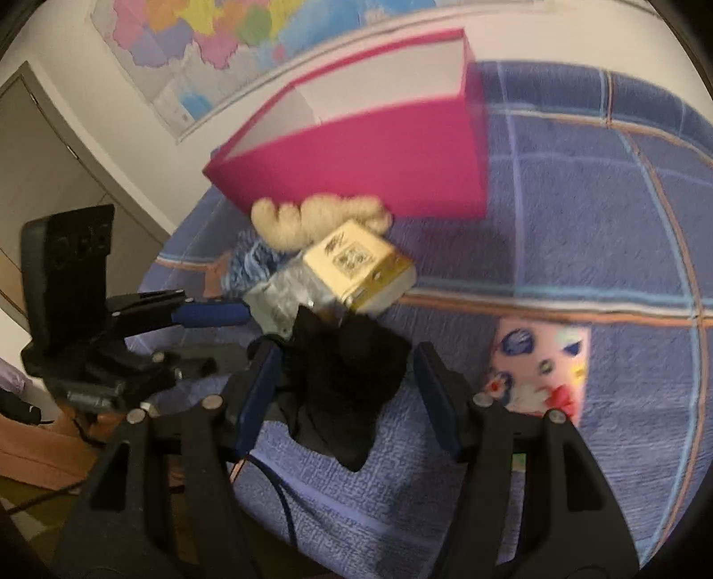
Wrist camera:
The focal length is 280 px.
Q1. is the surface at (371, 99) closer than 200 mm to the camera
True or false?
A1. false

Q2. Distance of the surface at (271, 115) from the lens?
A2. 339 mm

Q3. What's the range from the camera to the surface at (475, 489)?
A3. 42 mm

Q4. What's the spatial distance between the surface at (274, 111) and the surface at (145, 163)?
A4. 772 mm

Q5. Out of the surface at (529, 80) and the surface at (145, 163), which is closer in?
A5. the surface at (529, 80)

